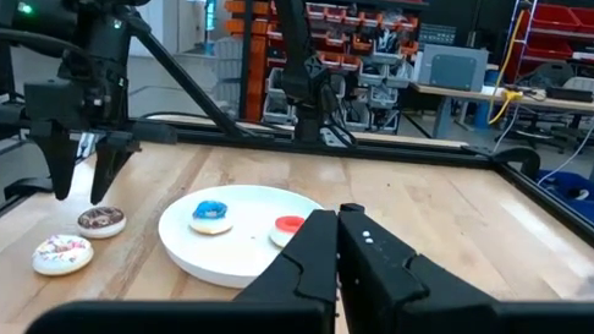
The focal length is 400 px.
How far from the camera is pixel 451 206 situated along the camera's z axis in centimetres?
58.1

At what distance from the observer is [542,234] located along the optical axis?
52.7 centimetres

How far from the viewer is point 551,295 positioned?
40.3 centimetres

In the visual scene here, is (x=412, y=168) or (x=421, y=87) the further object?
(x=421, y=87)

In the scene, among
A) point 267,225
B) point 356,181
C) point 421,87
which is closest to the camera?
point 267,225

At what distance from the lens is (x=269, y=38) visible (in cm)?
233.6

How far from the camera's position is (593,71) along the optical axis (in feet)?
8.83

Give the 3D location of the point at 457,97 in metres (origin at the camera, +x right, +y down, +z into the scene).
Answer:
(0.822, -0.358, 2.009)

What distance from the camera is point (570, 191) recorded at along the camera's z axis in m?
2.31

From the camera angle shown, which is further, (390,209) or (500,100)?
(500,100)

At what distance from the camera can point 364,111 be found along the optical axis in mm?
2142

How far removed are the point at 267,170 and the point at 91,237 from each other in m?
0.29

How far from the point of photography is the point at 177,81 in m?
0.67

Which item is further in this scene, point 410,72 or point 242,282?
point 410,72

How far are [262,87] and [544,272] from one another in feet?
6.96

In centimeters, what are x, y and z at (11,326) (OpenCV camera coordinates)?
(-21.6, 12.0, 30.1)

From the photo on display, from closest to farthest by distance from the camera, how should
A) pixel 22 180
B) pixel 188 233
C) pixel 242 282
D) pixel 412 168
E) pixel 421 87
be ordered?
pixel 242 282 < pixel 188 233 < pixel 22 180 < pixel 412 168 < pixel 421 87

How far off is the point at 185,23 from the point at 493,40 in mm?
2971

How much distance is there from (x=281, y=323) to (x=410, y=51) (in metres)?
2.21

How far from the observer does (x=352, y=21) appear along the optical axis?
1.99 m

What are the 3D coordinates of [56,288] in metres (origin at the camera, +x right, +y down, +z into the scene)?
(-0.208, 0.104, 0.343)

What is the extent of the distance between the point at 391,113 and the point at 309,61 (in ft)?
5.04

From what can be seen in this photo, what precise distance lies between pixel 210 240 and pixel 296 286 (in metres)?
0.38
